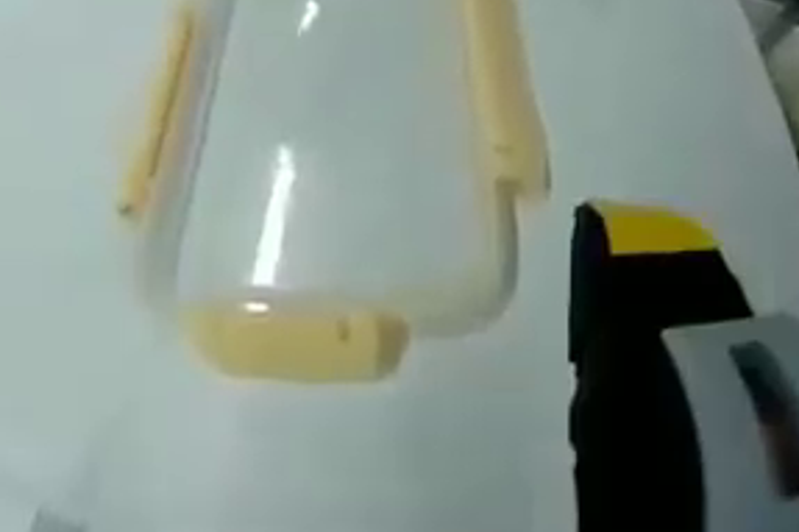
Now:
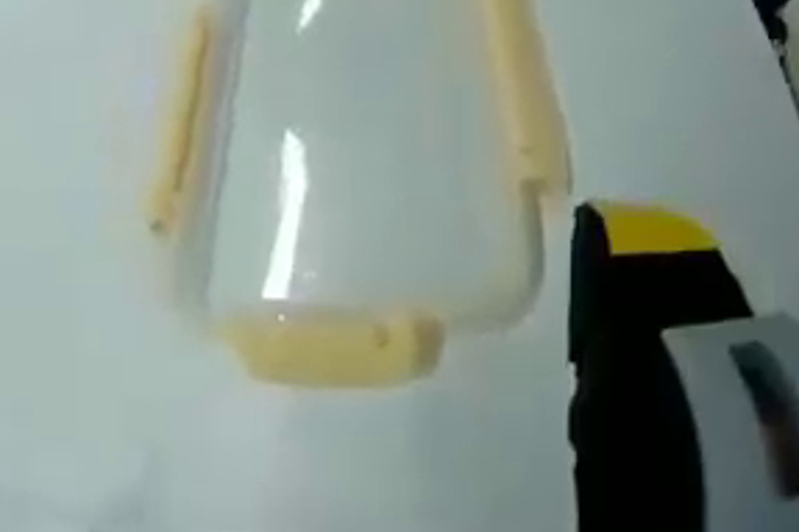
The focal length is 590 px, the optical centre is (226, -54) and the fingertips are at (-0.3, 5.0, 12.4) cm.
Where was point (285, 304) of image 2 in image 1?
[270, 292]
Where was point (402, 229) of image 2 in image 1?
[376, 224]
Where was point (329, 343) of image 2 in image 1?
[290, 337]
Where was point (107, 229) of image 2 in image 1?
[81, 218]
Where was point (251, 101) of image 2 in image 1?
[231, 94]
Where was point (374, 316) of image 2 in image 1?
[340, 310]
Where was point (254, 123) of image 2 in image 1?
[234, 116]
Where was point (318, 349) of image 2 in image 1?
[278, 343]
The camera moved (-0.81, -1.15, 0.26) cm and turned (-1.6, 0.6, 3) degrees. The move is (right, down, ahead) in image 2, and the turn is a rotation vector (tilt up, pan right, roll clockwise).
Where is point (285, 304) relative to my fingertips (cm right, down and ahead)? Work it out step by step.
In image 1: (270, 292)
Lens distortion: too large to triangulate
Depth by eye ≈ 18.2 cm
Right of the camera ≈ 2.1 cm
Down from the camera ≈ 12.8 cm
Offset = (right, down, depth) - fingertips = (2.1, 12.8, 18.2) - (-0.3, 5.0, 12.4) = (2.4, 7.8, 5.8) cm
Would the fingertips close on that exact spot? no
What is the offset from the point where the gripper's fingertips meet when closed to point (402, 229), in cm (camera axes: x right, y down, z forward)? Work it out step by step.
In image 1: (376, 224)
Lens distortion: too large to triangulate
Depth by eye ≈ 18.7 cm
Right of the camera ≈ 6.3 cm
Down from the camera ≈ 10.1 cm
Offset = (right, down, depth) - fingertips = (6.3, 10.1, 18.7) - (-0.3, 5.0, 12.4) = (6.6, 5.1, 6.3) cm
Would the fingertips close on that exact spot? no
